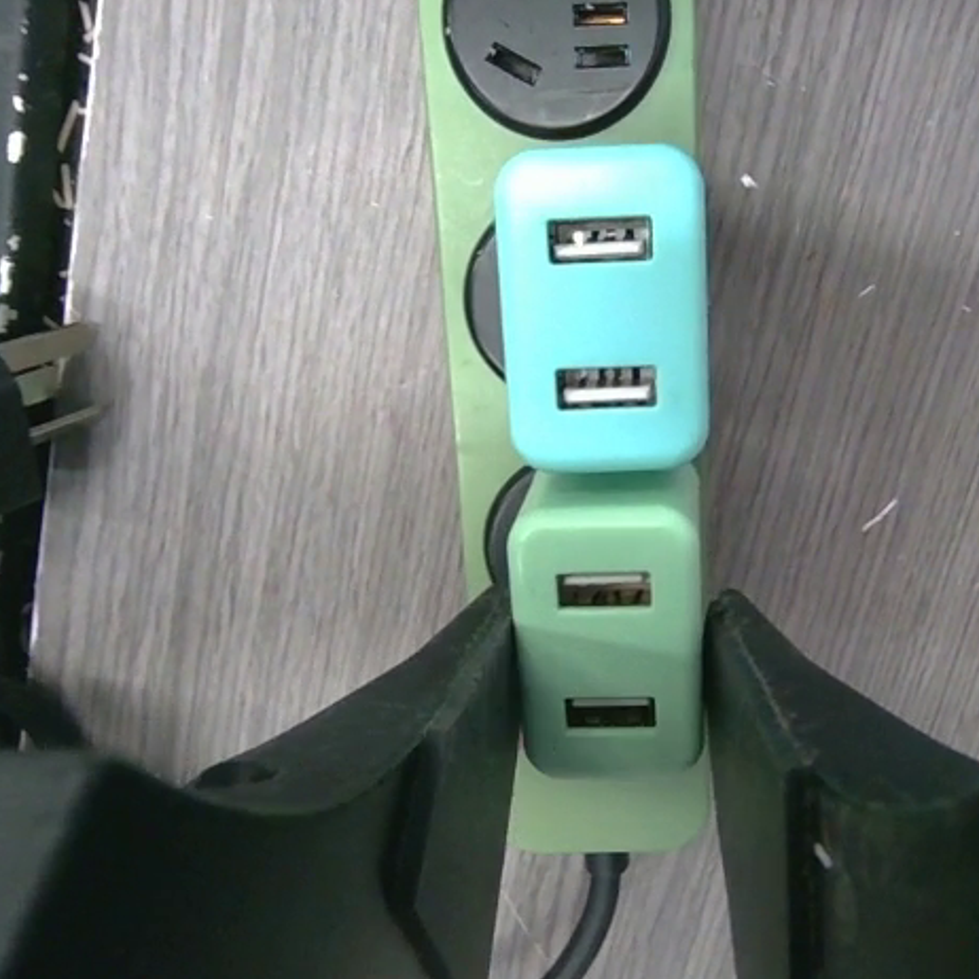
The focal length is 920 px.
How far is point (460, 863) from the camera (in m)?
0.097
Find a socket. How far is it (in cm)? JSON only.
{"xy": [554, 37], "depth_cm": 14.1}
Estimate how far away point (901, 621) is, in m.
0.209
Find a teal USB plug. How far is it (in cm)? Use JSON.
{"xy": [596, 206], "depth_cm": 10.8}
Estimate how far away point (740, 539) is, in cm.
20.2
